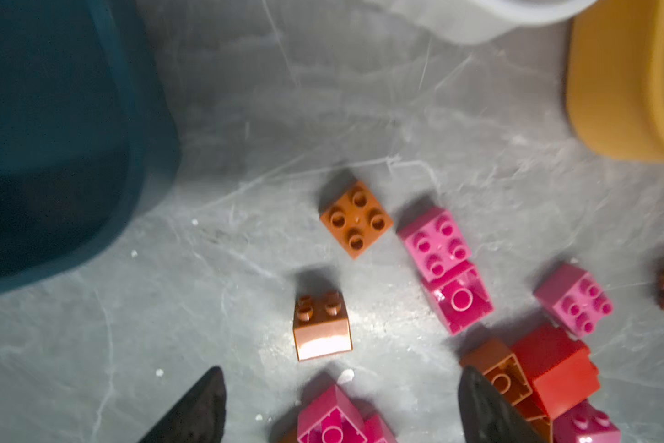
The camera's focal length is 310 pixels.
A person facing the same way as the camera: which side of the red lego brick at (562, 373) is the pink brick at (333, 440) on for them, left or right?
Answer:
left
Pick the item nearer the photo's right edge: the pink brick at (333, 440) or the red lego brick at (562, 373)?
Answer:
the red lego brick
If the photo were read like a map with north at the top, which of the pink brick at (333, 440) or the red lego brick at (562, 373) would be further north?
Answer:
the red lego brick
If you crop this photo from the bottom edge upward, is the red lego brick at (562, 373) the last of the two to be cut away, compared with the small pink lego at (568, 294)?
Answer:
no
